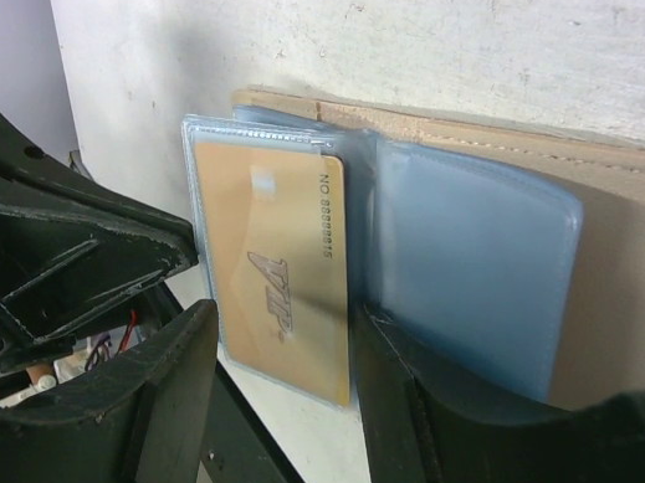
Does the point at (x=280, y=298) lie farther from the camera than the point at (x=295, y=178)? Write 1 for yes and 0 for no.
1
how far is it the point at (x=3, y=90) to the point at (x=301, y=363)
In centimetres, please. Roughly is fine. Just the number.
61
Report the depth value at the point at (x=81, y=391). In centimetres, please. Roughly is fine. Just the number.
8
